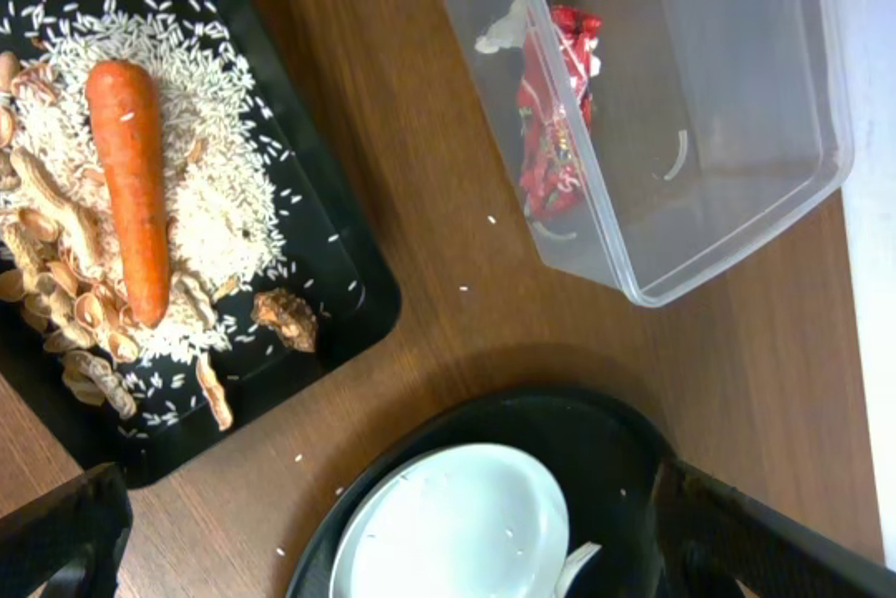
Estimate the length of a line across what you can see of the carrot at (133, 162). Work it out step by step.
Real size: about 12.7 cm
Endpoints: (116, 62), (160, 321)
Apparent size = sqrt((160 - 116)^2 + (321 - 62)^2) = 263 px
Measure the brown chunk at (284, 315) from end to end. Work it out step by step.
Real size: about 4.1 cm
Endpoints: (258, 294), (314, 338)
Apparent size = sqrt((314 - 258)^2 + (338 - 294)^2) = 71 px
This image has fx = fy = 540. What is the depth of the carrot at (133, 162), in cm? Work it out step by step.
Distance from the camera = focal length * real size / apparent size = 540 * 12.7 / 263 = 26.1 cm
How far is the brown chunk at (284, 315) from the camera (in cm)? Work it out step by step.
Distance from the camera = focal length * real size / apparent size = 540 * 4.1 / 71 = 31.2 cm
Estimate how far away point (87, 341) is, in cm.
28.1
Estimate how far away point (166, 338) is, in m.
0.30
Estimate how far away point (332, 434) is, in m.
0.35
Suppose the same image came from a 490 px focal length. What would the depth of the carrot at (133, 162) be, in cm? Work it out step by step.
Distance from the camera = focal length * real size / apparent size = 490 * 12.7 / 263 = 23.7 cm
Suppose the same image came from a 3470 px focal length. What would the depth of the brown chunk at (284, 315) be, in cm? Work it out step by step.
Distance from the camera = focal length * real size / apparent size = 3470 * 4.1 / 71 = 200.4 cm
